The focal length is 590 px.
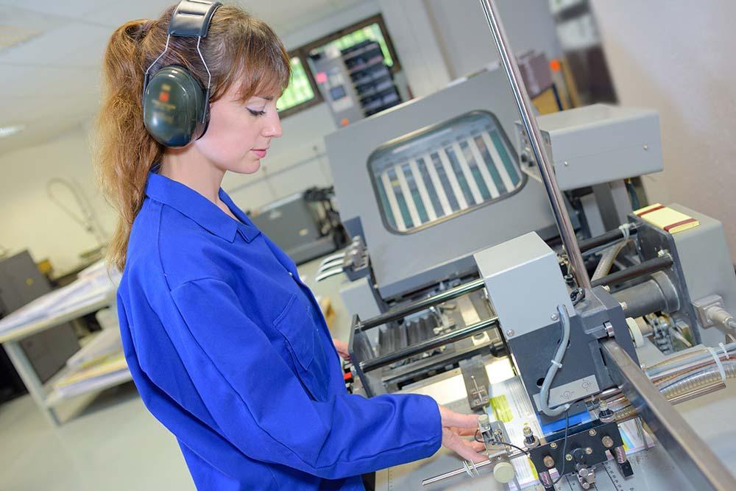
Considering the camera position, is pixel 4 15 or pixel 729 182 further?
pixel 4 15

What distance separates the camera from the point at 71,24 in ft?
11.6

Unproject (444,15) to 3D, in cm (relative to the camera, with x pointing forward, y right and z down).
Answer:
(721, 95, -283)

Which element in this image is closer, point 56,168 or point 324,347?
point 324,347

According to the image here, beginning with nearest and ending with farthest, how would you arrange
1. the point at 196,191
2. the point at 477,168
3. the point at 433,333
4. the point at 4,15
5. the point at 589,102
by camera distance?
the point at 196,191 < the point at 433,333 < the point at 477,168 < the point at 4,15 < the point at 589,102

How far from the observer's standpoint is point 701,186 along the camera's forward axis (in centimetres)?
254

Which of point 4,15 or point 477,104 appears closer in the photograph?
point 477,104

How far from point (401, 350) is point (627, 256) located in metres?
0.69

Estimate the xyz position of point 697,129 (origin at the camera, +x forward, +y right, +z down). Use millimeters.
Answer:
(2459, 1382, -485)

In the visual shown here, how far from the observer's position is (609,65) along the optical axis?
400 cm

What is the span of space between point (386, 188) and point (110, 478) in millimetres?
2271

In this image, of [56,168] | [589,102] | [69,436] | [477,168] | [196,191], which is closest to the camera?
[196,191]

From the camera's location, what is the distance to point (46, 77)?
4492mm

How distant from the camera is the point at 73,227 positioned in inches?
309

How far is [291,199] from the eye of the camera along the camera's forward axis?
6.49 meters

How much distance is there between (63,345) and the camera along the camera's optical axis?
588 cm

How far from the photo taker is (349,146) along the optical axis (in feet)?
7.27

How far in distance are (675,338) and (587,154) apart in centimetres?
46

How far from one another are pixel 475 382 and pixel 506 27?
660cm

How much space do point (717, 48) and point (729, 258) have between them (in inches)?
47.0

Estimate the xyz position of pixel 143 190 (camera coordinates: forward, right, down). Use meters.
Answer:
(0.97, -0.37, -0.09)

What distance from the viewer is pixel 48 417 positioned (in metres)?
4.17

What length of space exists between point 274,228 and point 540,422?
5766 millimetres
